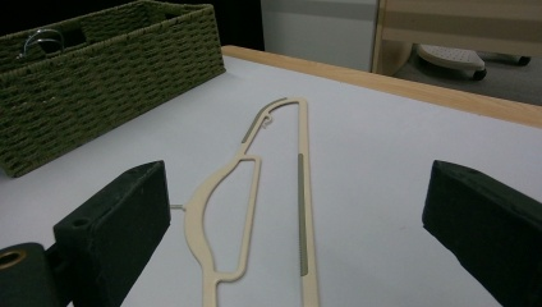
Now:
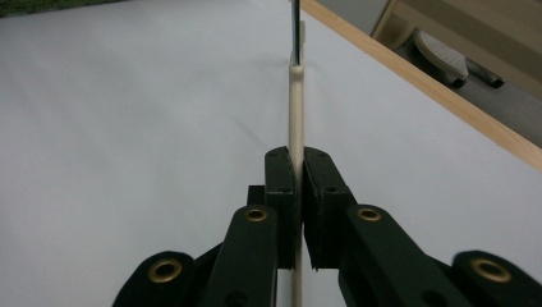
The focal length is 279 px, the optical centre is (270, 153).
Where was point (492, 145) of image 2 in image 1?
[474, 117]
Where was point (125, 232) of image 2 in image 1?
[176, 258]
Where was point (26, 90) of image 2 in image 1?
[100, 186]
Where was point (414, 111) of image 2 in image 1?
[393, 113]
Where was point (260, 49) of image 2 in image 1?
[254, 108]
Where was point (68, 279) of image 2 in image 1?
[143, 296]
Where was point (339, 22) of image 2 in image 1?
[319, 66]
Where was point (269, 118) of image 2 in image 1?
[268, 155]
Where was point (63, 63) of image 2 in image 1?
[119, 162]
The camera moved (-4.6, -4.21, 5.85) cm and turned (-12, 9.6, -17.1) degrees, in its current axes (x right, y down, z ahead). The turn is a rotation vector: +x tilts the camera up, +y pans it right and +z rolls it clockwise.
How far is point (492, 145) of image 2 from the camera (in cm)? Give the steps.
In image 1: (474, 117)
Lens distortion: small
With the camera's turn undone = (474, 117) rotated by (12, -9.6, 17.1) degrees = (424, 115)
Parallax in x = 424 - 492 = -68 px
Pixels from centre = 424 - 270 = 154 px
Depth = (focal length × move right - pixels from centre × move ahead) / parallax = (279 × (-4.6) - 154 × 5.85) / (-68) = (-1283.4 - 900.9) / (-68) = -2184.3 / (-68) = 32.1 cm
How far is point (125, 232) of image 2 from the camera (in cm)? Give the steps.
In image 1: (176, 258)
Lens distortion: small
With the camera's turn undone = (176, 258) rotated by (12, -9.6, 17.1) degrees = (107, 162)
Parallax in y = 162 - 232 = -70 px
Pixels from centre = 162 - 153 = 9 px
Depth = (focal length × move down - pixels from centre × move ahead) / parallax = (279 × (-4.21) - 9 × 5.85) / (-70) = (-1174.59 - 52.65) / (-70) = -1227.24 / (-70) = 17.5 cm
